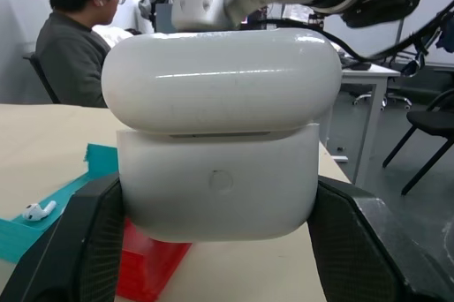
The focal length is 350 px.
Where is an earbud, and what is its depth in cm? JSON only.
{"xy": [34, 214], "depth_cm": 30.2}
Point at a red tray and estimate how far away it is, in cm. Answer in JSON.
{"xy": [150, 262], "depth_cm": 22.2}
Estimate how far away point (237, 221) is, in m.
0.085
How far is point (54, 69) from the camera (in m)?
0.898
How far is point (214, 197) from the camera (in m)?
0.084
